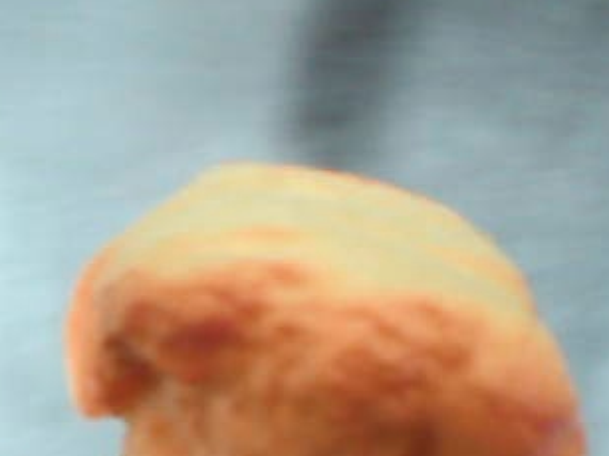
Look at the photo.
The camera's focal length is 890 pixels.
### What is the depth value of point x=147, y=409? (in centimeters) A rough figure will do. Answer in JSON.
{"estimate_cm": 8}

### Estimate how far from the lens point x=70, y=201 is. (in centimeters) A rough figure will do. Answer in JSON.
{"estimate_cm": 15}

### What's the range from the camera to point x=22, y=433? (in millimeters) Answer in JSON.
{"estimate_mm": 170}

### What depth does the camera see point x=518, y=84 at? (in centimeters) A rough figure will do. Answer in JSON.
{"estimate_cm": 13}

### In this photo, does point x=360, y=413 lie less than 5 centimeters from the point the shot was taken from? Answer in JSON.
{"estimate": false}

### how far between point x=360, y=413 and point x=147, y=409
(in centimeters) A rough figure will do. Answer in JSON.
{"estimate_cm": 2}

